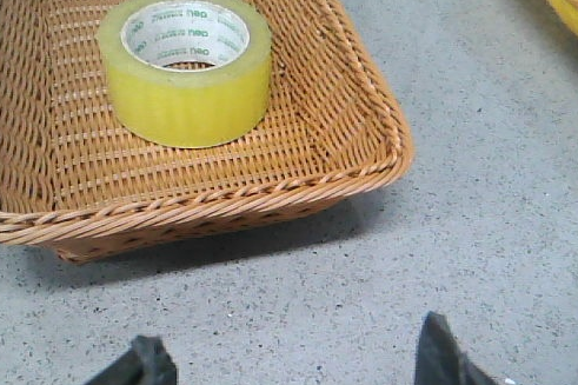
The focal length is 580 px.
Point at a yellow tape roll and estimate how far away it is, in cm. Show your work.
Location: (170, 106)
Endpoints: (106, 71), (270, 71)
Size in the image = 270 - 106 = 164 px
True size ≈ 10.2 cm
Depth = focal length · true size / size in the image = 580 · 10.2 / 164 = 36.1 cm
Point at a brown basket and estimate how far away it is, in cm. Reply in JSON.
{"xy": [50, 172], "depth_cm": 36.4}
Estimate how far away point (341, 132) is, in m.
0.380
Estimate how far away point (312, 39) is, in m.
0.418
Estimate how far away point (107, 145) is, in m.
0.386
